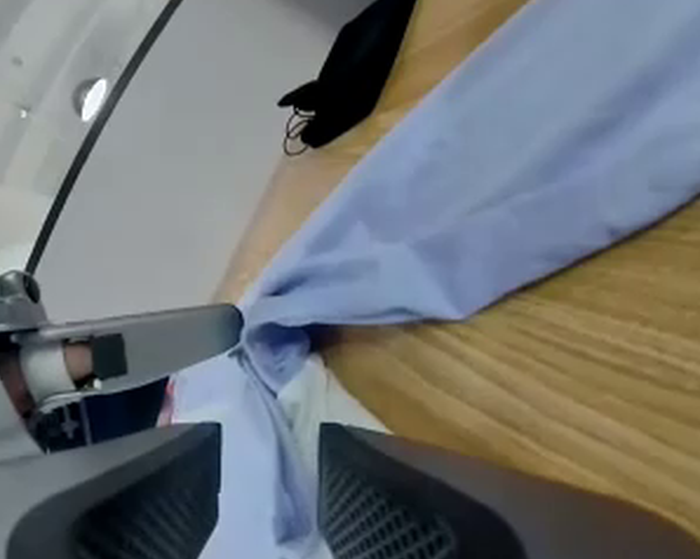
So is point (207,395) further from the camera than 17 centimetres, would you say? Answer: Yes
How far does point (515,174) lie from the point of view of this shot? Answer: 13 centimetres
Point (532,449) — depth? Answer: 10 centimetres
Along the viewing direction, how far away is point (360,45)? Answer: 32 centimetres
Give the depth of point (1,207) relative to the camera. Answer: 286 centimetres
